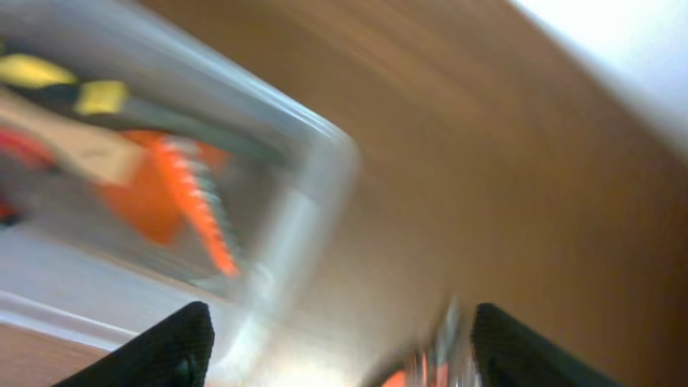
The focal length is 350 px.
Query: How far is the wooden handle located at x=97, y=152 beyond where the jaws currently end, along the gripper axis?
A. 178mm
B. 308mm
C. 916mm
D. 531mm
Result: A
Query: Align with the wooden handle located at x=97, y=152: left or right?
A. right
B. left
Result: B
